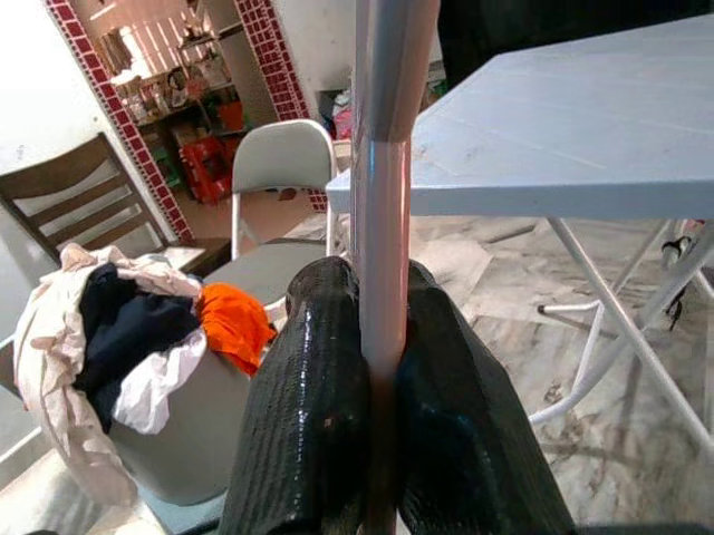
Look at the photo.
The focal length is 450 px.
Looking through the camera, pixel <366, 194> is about 63 mm away.
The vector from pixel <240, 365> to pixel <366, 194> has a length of 808 mm.
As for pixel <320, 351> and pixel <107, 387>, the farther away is pixel <107, 387>.
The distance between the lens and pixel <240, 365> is 817 mm.
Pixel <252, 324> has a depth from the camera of 866 mm.
